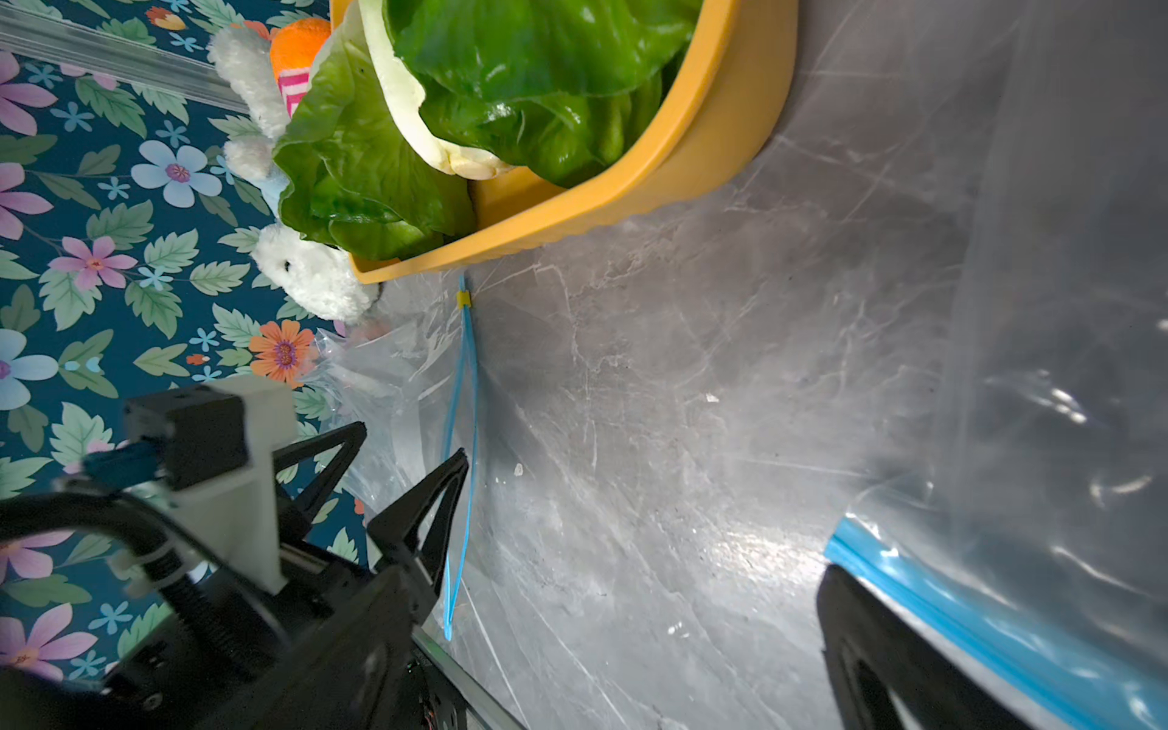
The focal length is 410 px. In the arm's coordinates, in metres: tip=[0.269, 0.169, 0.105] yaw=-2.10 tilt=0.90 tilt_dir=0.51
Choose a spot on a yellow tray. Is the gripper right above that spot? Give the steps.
Yellow tray: pixel (712, 125)
Where the gripper would land: (784, 486)
Error right in the image ≈ 0.000 m
Error up in the image ≈ 0.110 m
Image right, in the arm's axes = (cos(yaw), sin(yaw)) = (cos(-2.10), sin(-2.10)) = (-0.505, -0.863)
Image up, in the arm's axes = (-sin(yaw), cos(yaw)) = (0.863, -0.505)
Move = error right × image right + error up × image up = 0.000 × (-0.505, -0.863) + 0.110 × (0.863, -0.505) = (0.095, -0.056) m
Goal = tip + move = (0.269, 0.169) + (0.095, -0.056) = (0.364, 0.113) m
Length of the move = √(0.095² + (-0.056)²) = 0.110 m
Lined up (within 0.02 m)? 0.110 ≥ 0.02, so no
